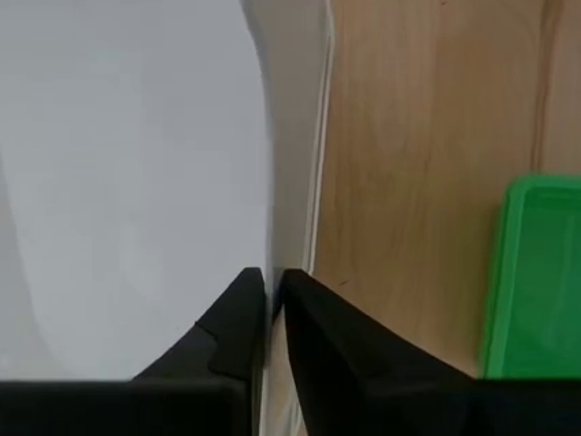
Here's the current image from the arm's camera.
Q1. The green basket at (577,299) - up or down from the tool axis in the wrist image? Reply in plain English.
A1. From the wrist cam's viewpoint, getting the tool on the green basket means going down.

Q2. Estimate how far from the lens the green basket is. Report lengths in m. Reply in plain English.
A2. Measured from the camera, the green basket is 0.216 m away.

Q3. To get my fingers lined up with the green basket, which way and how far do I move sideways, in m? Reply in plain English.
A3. I need to move sideways to line up with the green basket, and the move is 0.159 m right.

